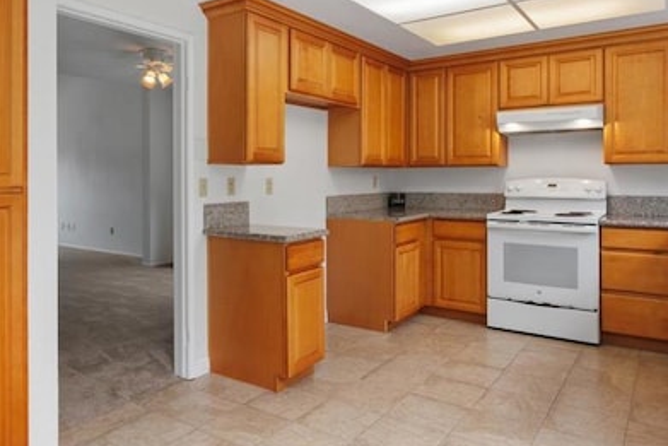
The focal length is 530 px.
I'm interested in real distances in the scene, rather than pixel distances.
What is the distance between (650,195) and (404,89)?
2118 mm

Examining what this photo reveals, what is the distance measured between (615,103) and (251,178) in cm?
275

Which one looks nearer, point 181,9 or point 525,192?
point 181,9

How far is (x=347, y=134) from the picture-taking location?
4.31 metres

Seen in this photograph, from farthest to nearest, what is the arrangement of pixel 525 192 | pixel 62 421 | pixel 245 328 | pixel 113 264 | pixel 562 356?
pixel 113 264, pixel 525 192, pixel 562 356, pixel 245 328, pixel 62 421

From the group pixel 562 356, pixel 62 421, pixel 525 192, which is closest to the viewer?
pixel 62 421

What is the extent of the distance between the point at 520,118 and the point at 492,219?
86 centimetres

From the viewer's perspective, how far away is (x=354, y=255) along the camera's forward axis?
4303 millimetres

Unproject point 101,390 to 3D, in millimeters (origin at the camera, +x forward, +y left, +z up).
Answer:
(2993, 1327, -946)

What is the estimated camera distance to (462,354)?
3761 millimetres

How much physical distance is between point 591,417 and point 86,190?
7833 mm

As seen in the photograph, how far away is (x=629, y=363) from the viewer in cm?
368

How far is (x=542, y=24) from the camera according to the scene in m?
3.85

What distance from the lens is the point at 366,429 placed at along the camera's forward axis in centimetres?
265

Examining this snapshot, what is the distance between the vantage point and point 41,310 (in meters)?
2.09

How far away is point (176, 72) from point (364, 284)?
7.09ft

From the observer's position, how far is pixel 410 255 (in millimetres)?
4392

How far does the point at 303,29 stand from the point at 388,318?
7.32 ft

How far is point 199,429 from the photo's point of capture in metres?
2.59

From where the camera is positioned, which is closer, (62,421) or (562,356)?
(62,421)

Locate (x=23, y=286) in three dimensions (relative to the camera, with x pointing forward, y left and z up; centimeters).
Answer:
(197, 120, -24)

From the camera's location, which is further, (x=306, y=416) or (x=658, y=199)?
(x=658, y=199)

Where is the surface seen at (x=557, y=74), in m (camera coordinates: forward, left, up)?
(4.26, -1.74, 1.18)
